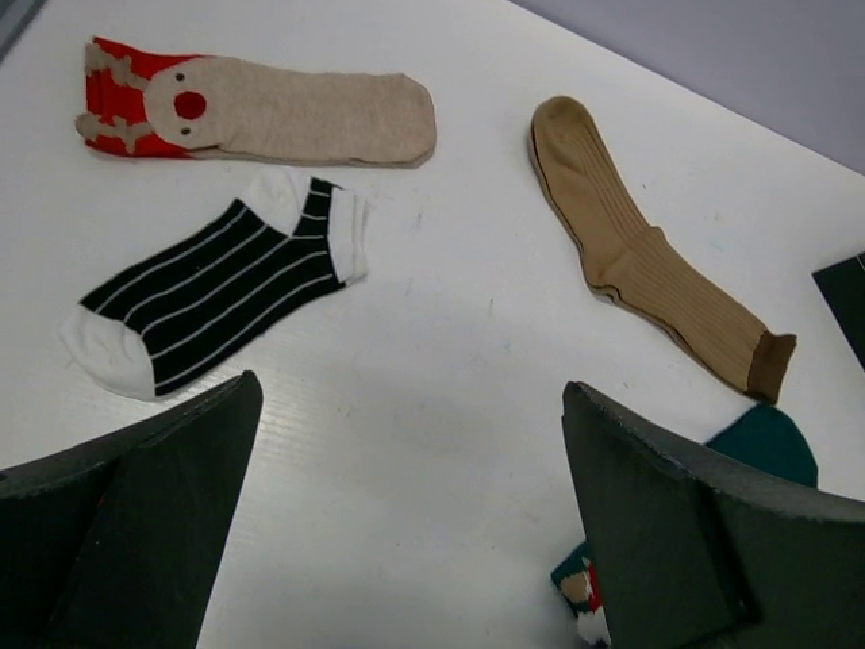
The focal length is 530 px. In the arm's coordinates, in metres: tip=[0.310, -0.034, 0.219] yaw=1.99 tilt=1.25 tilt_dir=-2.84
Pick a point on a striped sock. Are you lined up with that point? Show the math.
Striped sock: pixel (216, 291)
Spot straight below the gripper: (319, 461)
Gap right in the picture ≈ -0.076 m
Gap up in the picture ≈ 0.103 m
Picture right, in the arm's axes = (cos(yaw), sin(yaw)) = (cos(1.99), sin(1.99)) = (-0.407, 0.913)
Picture up, in the arm's axes = (-sin(yaw), cos(yaw)) = (-0.913, -0.407)
Move = gap right * picture right + gap up * picture up = -0.076 * (-0.407, 0.913) + 0.103 * (-0.913, -0.407) = (-0.063, -0.111) m
New position = tip + move = (0.310, -0.034) + (-0.063, -0.111) = (0.247, -0.145) m
Length of the move = sqrt((-0.063)^2 + (-0.111)^2) = 0.128 m
Lined up (within 0.02 m)? 0.128 >= 0.02, so no
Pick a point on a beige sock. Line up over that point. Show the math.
Beige sock: pixel (272, 115)
Spot straight below the gripper: (319, 461)
Gap right in the picture ≈ -0.056 m
Gap up in the picture ≈ 0.242 m
Picture right, in the arm's axes = (cos(yaw), sin(yaw)) = (cos(1.99), sin(1.99)) = (-0.407, 0.913)
Picture up, in the arm's axes = (-sin(yaw), cos(yaw)) = (-0.913, -0.407)
Move = gap right * picture right + gap up * picture up = -0.056 * (-0.407, 0.913) + 0.242 * (-0.913, -0.407) = (-0.198, -0.150) m
New position = tip + move = (0.310, -0.034) + (-0.198, -0.150) = (0.112, -0.184) m
Length of the move = sqrt((-0.198)^2 + (-0.150)^2) = 0.248 m
Lined up before the move (within 0.02 m)? 0.248 >= 0.02, so no
